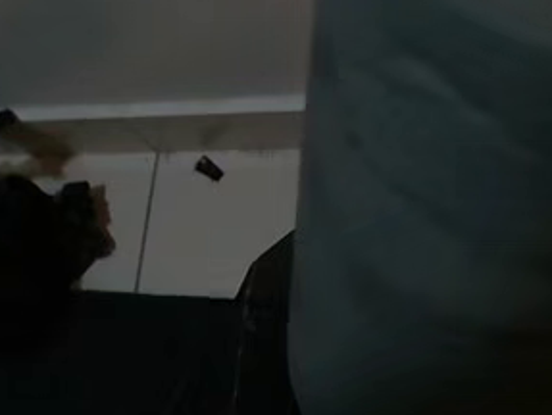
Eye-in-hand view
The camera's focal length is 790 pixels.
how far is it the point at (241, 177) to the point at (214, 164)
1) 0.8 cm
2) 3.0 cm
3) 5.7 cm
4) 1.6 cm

2

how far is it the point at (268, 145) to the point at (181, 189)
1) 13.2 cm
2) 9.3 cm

2

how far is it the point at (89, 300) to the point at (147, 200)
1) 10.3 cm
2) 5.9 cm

1

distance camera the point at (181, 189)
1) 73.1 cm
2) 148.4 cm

1

